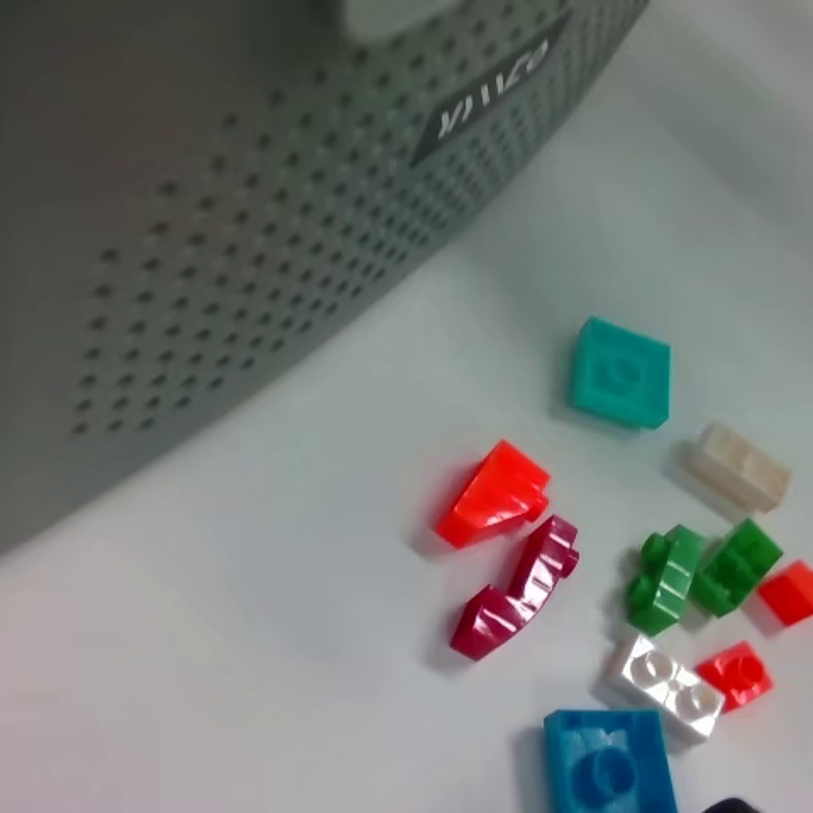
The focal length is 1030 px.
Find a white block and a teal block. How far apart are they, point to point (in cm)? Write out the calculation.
White block: pixel (727, 461), depth ≈ 34.1 cm
Teal block: pixel (622, 368), depth ≈ 34.8 cm
Gap across the image ≈ 4.5 cm
Depth gap = 34.8 - 34.1 = 0.7 cm
Distance = √(gap across the image² + depth gap²) = √(4.5² + 0.7²) = 4.6 cm
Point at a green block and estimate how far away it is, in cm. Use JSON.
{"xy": [746, 558], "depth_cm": 32.6}
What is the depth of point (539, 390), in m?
0.341
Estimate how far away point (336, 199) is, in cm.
22.0
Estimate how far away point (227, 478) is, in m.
0.285
